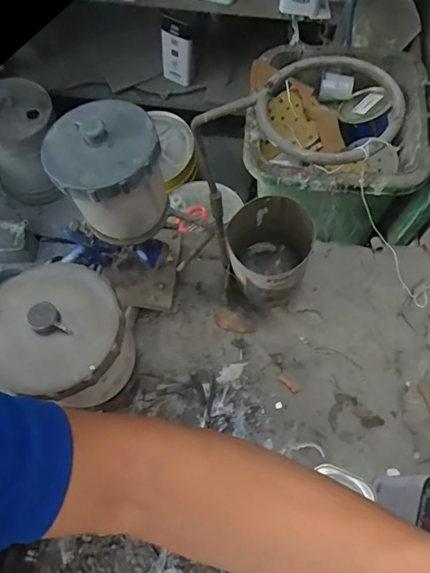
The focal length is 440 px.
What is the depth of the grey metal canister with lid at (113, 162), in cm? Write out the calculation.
Edges: (110, 99), (111, 242)
Physical size ≈ 14.1 cm
Apparent size = √((111 - 110)² + (242 - 99)²) = 143 px
Distance from the camera = focal length · physical size / apparent size = 440 · 14.1 / 143 = 43.4 cm
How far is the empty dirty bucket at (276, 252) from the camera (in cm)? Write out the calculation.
Edges: (270, 195), (270, 307)
Physical size ≈ 14.4 cm
Apparent size = 307 - 195 = 112 px
Distance from the camera = focal length · physical size / apparent size = 440 · 14.4 / 112 = 56.6 cm
